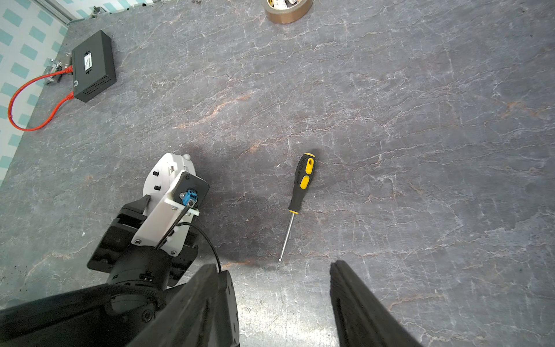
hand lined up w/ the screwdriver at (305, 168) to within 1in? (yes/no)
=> no
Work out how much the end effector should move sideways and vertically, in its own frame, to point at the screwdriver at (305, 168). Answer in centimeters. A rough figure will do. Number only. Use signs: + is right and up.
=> 4, -4
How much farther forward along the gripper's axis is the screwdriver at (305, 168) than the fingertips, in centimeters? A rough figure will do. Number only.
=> 19
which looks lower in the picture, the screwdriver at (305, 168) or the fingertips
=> the fingertips
